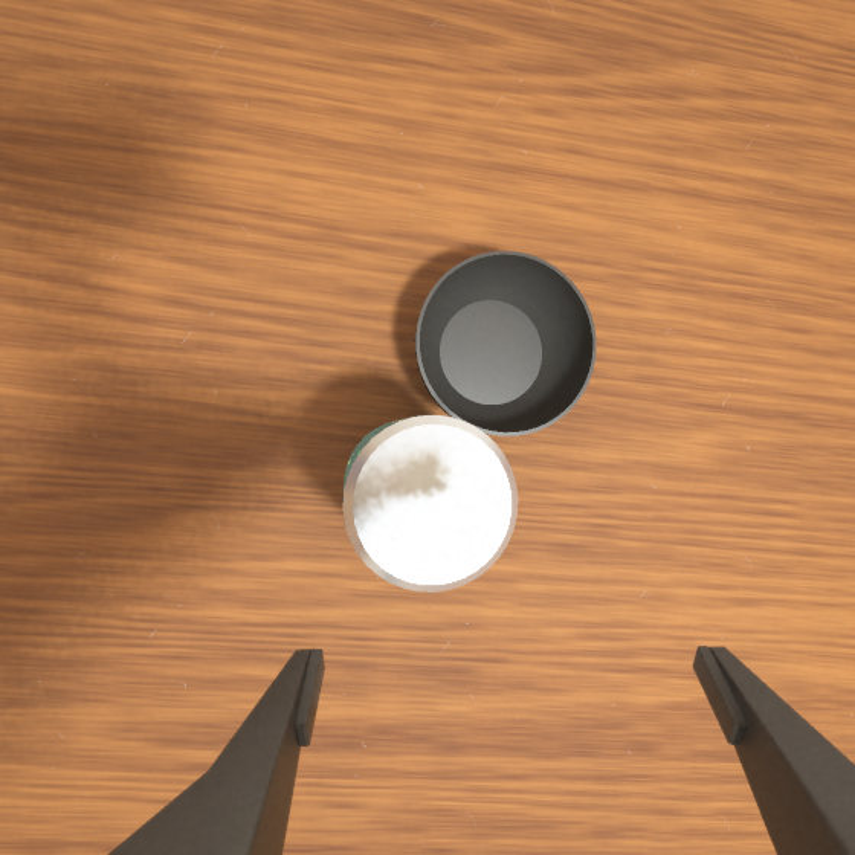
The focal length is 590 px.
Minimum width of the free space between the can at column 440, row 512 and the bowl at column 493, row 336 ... 0.2 inches
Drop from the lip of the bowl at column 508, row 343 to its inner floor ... 1.4 inches
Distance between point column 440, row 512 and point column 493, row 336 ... 5.7 inches
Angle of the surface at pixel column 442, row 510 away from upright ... 90°
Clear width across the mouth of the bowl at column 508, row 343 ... 3.8 inches
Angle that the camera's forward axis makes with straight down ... 8°
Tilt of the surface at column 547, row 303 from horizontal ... 58°
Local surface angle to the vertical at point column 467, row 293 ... 41°
